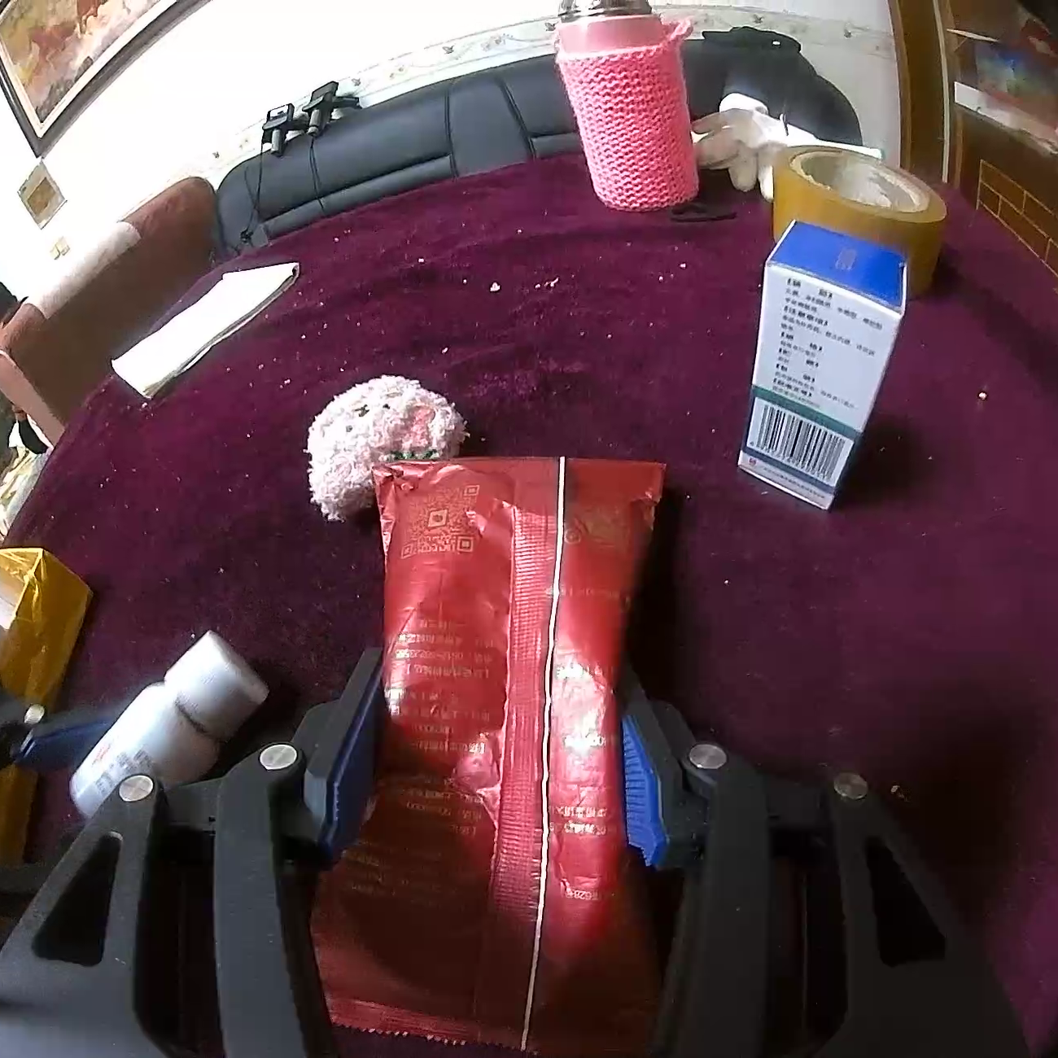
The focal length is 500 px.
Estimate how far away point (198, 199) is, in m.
1.181
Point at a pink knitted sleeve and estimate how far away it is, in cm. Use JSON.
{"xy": [629, 122], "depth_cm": 22.5}
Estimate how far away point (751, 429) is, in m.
0.135
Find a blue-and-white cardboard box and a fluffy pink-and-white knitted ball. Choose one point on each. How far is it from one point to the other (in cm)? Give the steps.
Blue-and-white cardboard box: pixel (821, 366), depth ≈ 10.1 cm
Fluffy pink-and-white knitted ball: pixel (380, 443), depth ≈ 16.6 cm
Offset across the image ≈ 12.1 cm
Depth offset = 16.6 - 10.1 = 6.5 cm
Distance = sqrt(offset across the image^2 + depth offset^2) = sqrt(12.1^2 + 6.5^2) = 13.7 cm
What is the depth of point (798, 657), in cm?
11.3
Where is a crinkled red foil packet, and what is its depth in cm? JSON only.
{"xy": [515, 666], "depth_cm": 9.5}
